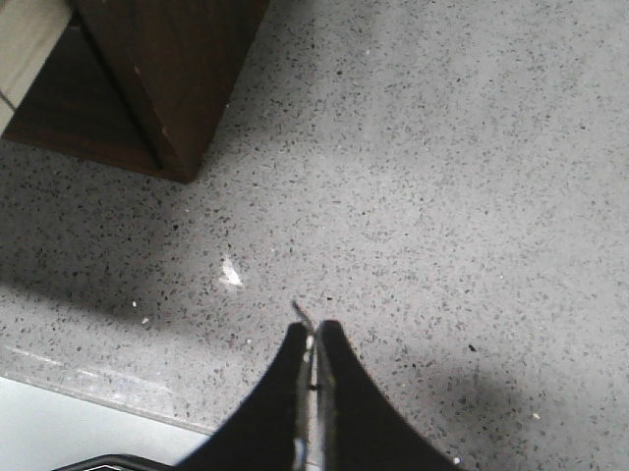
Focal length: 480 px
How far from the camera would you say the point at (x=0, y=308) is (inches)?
In this image, the depth of the point at (x=0, y=308) is roughly 9.4 inches.
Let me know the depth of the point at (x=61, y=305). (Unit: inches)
The range from the camera to the point at (x=61, y=305) is 9.5 inches.
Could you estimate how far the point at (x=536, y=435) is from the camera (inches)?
By my estimate, the point at (x=536, y=435) is 8.7 inches from the camera.
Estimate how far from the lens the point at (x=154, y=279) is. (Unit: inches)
By my estimate, the point at (x=154, y=279) is 9.7 inches from the camera.
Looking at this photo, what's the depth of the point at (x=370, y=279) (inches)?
The camera's distance to the point at (x=370, y=279) comes out to 9.8 inches.
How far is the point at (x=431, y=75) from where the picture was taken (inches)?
The camera is separated from the point at (x=431, y=75) by 11.9 inches.
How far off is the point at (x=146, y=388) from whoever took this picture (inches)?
By my estimate, the point at (x=146, y=388) is 8.9 inches from the camera.
